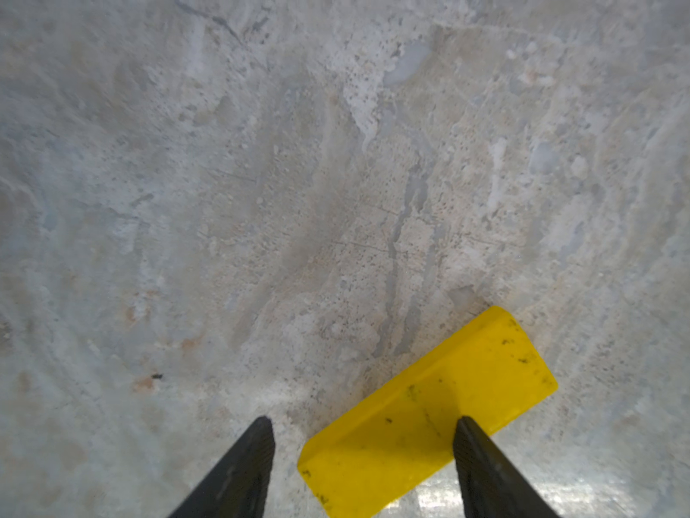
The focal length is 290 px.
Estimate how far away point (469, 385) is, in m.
0.096
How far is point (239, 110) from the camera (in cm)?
11.2
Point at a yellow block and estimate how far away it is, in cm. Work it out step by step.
Location: (484, 376)
Edge pixels: (314, 493), (531, 343)
Size in pixels = √((531 - 314)² + (493 - 343)²) = 264 px
Real size ≈ 8.9 cm
Distance = focal length × real size / size in pixels = 290 × 8.9 / 264 = 9.8 cm
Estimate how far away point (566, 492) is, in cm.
11.1
